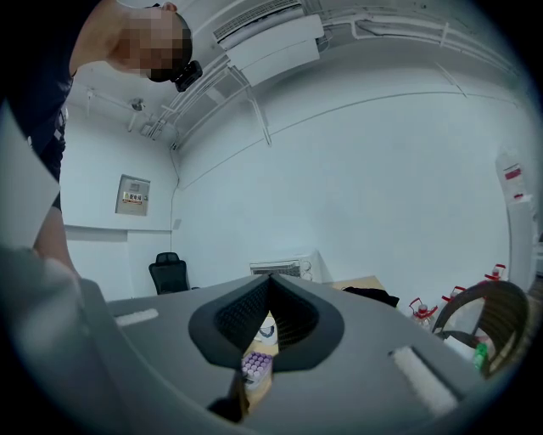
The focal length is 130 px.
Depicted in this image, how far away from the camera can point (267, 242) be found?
42.66 inches

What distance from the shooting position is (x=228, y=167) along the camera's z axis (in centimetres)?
141.0

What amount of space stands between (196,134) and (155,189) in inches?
44.82

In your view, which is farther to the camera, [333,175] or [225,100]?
[225,100]

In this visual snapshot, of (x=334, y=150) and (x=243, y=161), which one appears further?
(x=243, y=161)

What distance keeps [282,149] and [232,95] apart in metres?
1.252

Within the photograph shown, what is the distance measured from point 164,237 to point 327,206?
7.093ft

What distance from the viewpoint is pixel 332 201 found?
0.896 meters

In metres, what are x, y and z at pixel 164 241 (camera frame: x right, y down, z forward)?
(-1.592, 0.422, 1.550)

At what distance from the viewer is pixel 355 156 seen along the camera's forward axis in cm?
84.8

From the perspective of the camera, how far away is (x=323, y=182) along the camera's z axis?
3.077 ft

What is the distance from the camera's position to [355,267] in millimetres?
767

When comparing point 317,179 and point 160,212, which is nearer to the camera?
point 317,179

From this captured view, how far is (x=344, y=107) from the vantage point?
2.957 ft

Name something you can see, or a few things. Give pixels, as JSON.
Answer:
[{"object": "calculator", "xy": [255, 366]}]

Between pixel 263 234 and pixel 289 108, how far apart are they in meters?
1.346

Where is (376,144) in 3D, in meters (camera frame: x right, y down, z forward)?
(0.824, -0.546, 0.776)

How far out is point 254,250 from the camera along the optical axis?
1134 millimetres
